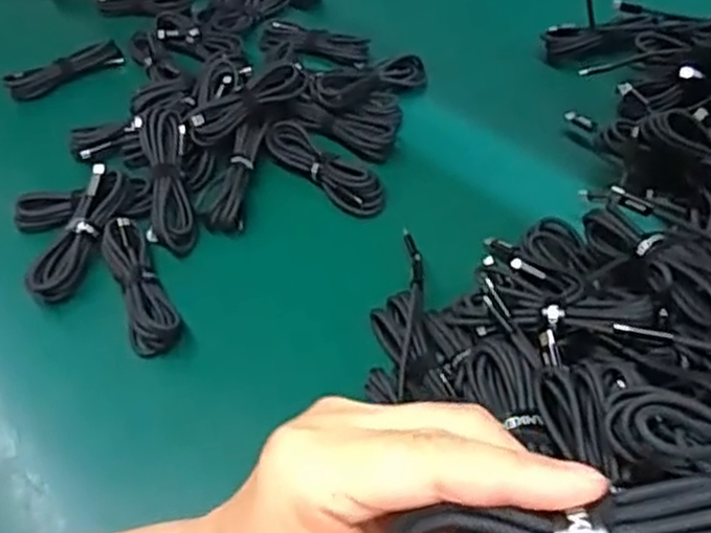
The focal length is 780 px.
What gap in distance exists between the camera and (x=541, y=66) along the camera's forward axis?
695mm

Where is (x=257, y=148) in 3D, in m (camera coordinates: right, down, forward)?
(-0.080, -0.097, 0.621)

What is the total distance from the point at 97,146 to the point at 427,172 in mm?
275

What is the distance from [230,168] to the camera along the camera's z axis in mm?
603

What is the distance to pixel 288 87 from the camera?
0.644 meters

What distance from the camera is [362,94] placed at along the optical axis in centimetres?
65.8

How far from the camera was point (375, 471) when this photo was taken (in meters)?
0.213

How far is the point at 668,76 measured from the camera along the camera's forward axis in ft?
2.094

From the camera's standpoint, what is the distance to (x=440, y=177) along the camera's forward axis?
24.27 inches

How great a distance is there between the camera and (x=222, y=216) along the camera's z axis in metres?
0.581

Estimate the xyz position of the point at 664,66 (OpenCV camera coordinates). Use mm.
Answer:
(253, -166, 637)

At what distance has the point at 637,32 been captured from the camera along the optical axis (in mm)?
679

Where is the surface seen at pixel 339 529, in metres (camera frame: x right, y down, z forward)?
(-0.005, 0.069, 0.221)
